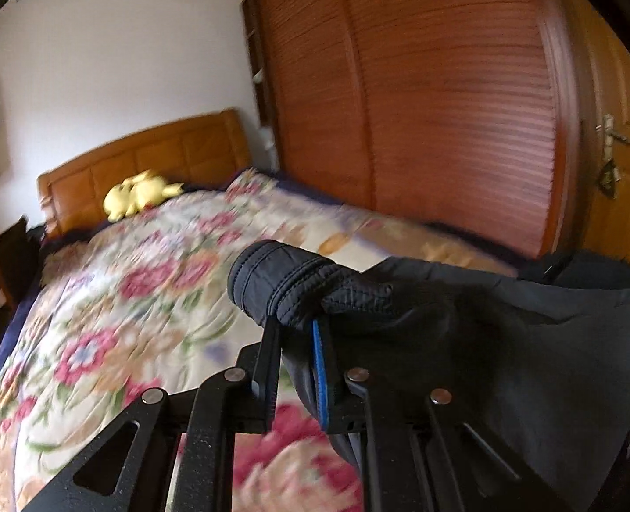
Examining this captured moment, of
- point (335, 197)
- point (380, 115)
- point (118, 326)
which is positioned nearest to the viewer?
point (118, 326)

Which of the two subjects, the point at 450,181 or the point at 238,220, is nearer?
the point at 450,181

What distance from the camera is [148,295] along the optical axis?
639 mm

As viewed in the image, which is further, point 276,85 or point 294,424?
point 276,85

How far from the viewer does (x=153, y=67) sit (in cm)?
116.3

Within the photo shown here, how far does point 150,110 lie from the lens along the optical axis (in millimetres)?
1277

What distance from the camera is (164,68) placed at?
3.971 feet

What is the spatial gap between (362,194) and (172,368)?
0.891 metres

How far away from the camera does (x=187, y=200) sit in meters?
1.237

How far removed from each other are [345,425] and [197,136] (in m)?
1.755

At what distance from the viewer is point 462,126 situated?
58.5cm

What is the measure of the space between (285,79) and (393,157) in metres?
0.778

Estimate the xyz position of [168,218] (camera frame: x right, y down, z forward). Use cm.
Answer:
(-68.6, -17.8, 113.4)

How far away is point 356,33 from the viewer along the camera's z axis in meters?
0.698

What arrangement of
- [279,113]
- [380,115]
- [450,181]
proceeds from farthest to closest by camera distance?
1. [279,113]
2. [380,115]
3. [450,181]

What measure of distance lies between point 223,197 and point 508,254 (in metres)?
1.213

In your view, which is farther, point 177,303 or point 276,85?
point 276,85

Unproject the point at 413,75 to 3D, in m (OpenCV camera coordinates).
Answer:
(0.297, -0.528, 0.629)

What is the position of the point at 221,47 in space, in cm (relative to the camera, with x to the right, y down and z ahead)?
(-59.9, -141.3, 134.4)

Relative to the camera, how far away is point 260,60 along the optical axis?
3.964 ft

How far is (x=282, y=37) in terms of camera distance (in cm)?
103.5

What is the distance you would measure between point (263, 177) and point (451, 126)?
40.96 inches

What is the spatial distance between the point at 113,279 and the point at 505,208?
47.95 inches
